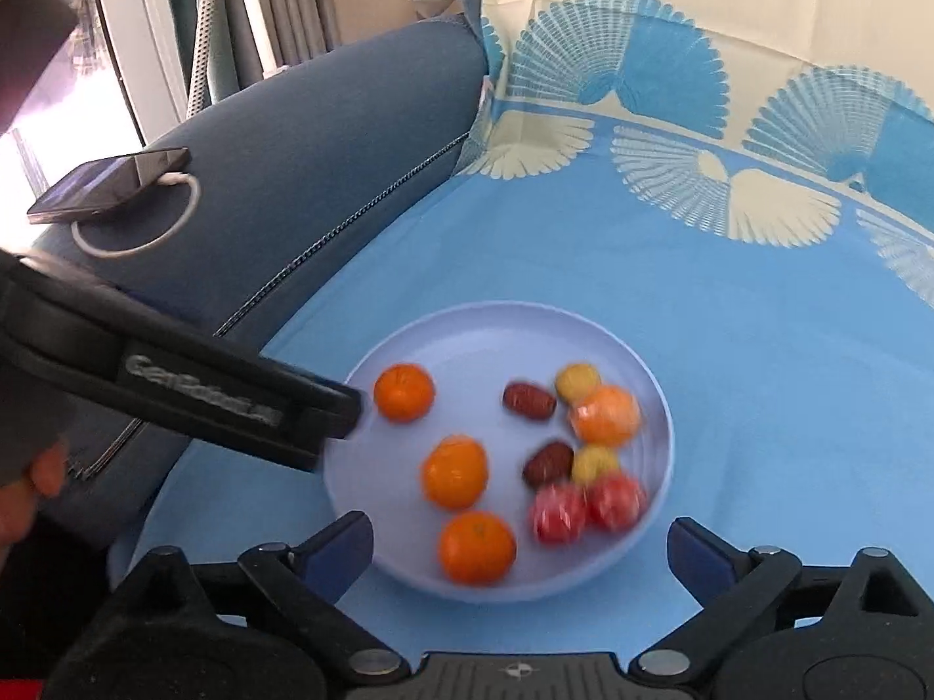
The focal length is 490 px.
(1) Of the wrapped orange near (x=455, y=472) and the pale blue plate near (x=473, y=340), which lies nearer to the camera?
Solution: the wrapped orange
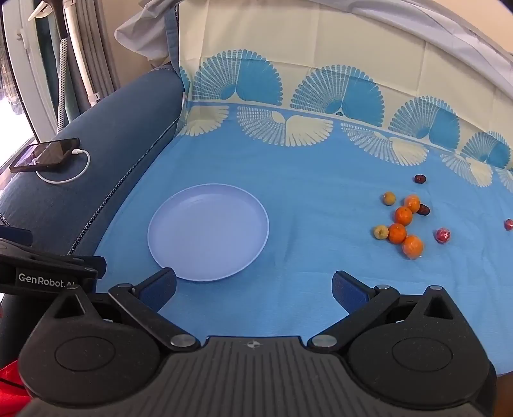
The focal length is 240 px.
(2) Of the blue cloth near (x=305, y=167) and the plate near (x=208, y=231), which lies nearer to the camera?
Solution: the plate
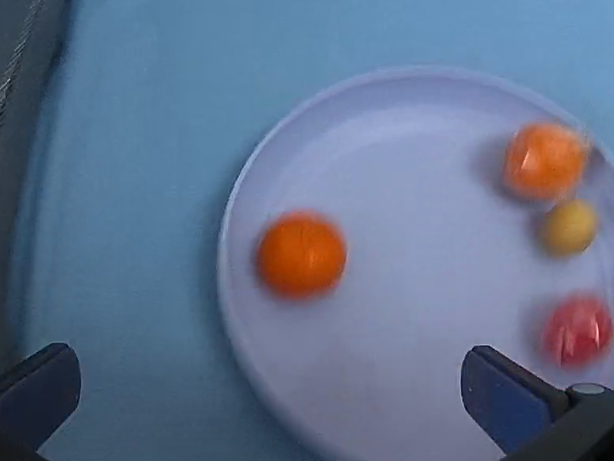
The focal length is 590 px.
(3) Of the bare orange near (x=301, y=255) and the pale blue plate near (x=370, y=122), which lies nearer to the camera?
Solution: the bare orange
